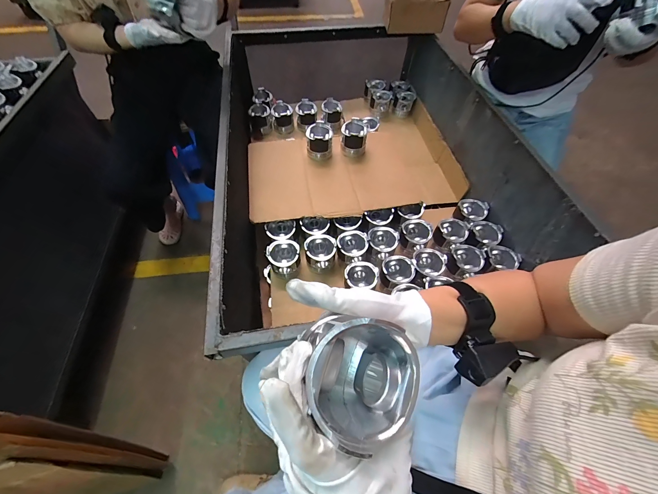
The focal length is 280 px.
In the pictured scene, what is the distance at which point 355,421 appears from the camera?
0.210 metres

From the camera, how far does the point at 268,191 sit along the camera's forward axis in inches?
32.25

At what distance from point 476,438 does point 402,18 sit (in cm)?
125.4

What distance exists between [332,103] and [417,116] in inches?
15.00

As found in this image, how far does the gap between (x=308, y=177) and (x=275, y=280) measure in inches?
13.06

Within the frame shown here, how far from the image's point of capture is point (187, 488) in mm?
834

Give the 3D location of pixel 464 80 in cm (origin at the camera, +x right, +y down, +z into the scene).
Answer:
(42.7, -52.5, 88.6)

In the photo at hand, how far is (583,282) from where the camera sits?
0.859 feet

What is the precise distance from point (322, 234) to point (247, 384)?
415 mm

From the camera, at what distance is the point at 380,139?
105.0 centimetres

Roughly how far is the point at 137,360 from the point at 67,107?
3.094 feet

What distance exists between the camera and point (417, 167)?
106.3 cm

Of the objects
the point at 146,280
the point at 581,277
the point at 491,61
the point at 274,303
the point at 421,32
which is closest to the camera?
the point at 581,277

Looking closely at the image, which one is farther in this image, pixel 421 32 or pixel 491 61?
pixel 421 32

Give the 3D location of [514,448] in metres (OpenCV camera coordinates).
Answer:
(0.188, 0.205, 0.285)

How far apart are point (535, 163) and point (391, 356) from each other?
0.673 m

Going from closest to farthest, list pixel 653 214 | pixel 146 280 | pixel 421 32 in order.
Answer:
pixel 421 32
pixel 146 280
pixel 653 214

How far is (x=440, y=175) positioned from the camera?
40.84 inches

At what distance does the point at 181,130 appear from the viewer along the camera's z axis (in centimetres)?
106.7

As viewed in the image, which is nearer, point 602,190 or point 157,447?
point 157,447

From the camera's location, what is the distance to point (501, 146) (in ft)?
2.594

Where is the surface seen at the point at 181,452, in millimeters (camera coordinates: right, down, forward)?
(-458, 639, 875)

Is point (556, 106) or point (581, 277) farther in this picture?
point (556, 106)
